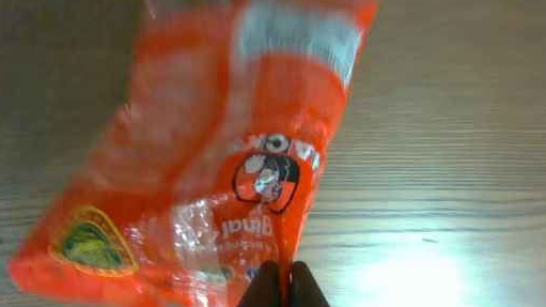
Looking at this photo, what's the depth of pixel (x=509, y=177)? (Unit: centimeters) The depth is 21.8 cm.
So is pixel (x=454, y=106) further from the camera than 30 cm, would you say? No
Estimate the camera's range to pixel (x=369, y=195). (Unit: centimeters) Around 20.5 cm.
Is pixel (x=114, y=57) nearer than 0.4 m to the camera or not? Yes
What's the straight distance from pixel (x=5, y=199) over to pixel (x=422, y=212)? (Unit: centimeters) About 23.0 cm apart.
